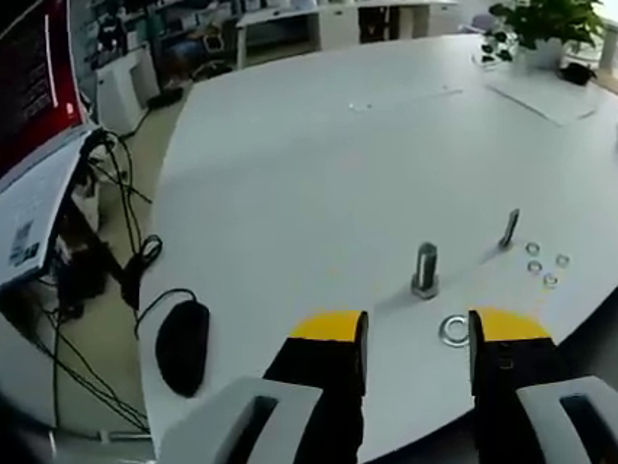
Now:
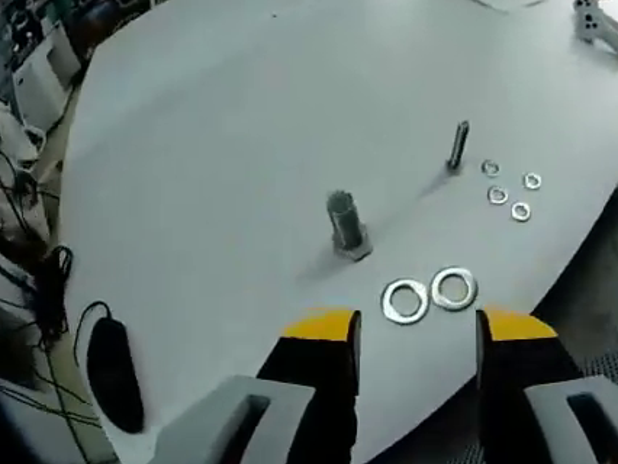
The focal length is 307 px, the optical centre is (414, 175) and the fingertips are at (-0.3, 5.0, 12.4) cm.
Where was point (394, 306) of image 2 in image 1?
[449, 334]
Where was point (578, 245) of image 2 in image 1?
[593, 310]
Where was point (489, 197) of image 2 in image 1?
[529, 269]
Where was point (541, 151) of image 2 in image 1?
[575, 238]
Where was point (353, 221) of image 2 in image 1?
[432, 266]
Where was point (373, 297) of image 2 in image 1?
[434, 327]
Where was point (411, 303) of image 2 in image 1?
[461, 333]
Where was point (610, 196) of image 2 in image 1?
out of view
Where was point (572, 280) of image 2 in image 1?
[591, 347]
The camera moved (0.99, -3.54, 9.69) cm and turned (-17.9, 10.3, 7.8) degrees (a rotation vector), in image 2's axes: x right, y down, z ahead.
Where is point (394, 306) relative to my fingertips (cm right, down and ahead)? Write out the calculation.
Match in image 1: (449, 334)
Lens distortion: too large to triangulate
Depth ≈ 21.2 cm
Right of the camera ≈ -1.5 cm
Down from the camera ≈ 9.7 cm
Offset = (right, down, depth) − fingertips = (-1.5, 9.7, 21.2) − (-0.3, 5.0, 12.4) = (-1.2, 4.7, 8.8) cm
Between the fingers? no
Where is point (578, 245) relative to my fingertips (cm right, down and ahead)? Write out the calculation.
Match in image 1: (593, 310)
Lens distortion: too large to triangulate
Depth ≈ 24.8 cm
Right of the camera ≈ 15.0 cm
Down from the camera ≈ 6.4 cm
Offset = (right, down, depth) − fingertips = (15.0, 6.4, 24.8) − (-0.3, 5.0, 12.4) = (15.3, 1.4, 12.4) cm
Between the fingers? no
